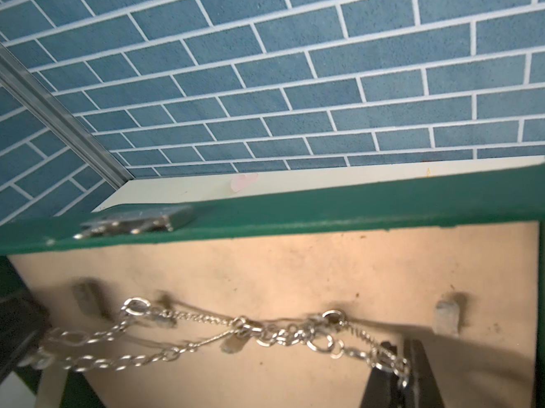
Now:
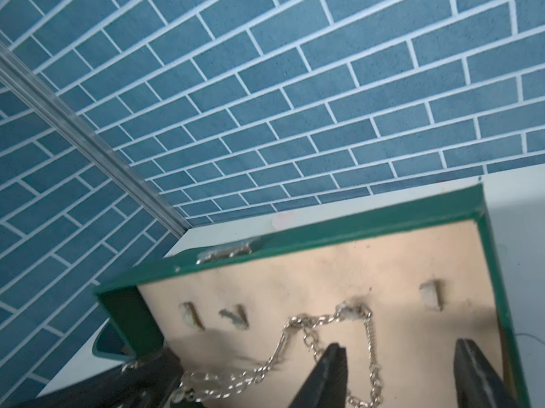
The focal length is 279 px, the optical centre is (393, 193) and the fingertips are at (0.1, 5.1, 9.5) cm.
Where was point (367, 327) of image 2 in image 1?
[347, 345]
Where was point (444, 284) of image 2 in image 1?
[468, 301]
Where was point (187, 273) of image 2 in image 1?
[80, 247]
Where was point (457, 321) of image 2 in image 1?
[474, 349]
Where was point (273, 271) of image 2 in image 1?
[216, 256]
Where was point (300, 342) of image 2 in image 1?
[248, 352]
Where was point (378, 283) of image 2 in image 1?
[370, 288]
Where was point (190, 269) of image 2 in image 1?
[75, 244]
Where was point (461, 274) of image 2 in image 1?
[494, 290]
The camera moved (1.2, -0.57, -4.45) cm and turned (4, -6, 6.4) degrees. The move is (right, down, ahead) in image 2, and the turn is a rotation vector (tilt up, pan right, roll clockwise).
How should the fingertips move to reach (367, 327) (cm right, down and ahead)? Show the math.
Match in image 1: (347, 345)
Lens distortion: small
With the camera's turn undone = (347, 345) rotated by (-4, 6, -6.4) degrees = (394, 373)
Shift in y = 373 - 327 = 46 px
Pixels from centre = 373 - 193 = 180 px
Depth = (focal length * move down - pixels from centre * move ahead) / shift = (279 * (-0.57) - 180 * (-4.45)) / 46 = (-159.03 - (-801)) / 46 = 641.97 / 46 = 14.0 cm
Right of the camera ~ -1.3 cm
Down from the camera ~ 6.3 cm
Offset = (right, down, depth) - fingertips = (-1.3, 6.3, 14.0) - (0.1, 5.1, 9.5) = (-1.4, 1.2, 4.5) cm
If I closed now, would that point be between the fingertips? no
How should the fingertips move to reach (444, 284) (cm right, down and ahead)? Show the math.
Match in image 1: (468, 301)
Lens distortion: small
With the camera's turn undone = (468, 301) rotated by (-4, 6, -6.4) degrees = (517, 317)
Shift in x = 517 - 444 = 73 px
Pixels from centre = 517 - 393 = 124 px
Depth = (focal length * move right - pixels from centre * move ahead) / shift = (279 * 1.2 - 124 * (-4.45)) / 73 = (334.8 - (-551.8)) / 73 = 886.6 / 73 = 12.1 cm
Right of the camera ~ 2.3 cm
Down from the camera ~ 3.7 cm
Offset = (right, down, depth) - fingertips = (2.3, 3.7, 12.1) - (0.1, 5.1, 9.5) = (2.2, -1.4, 2.6) cm
If I closed now, would that point be between the fingertips? no
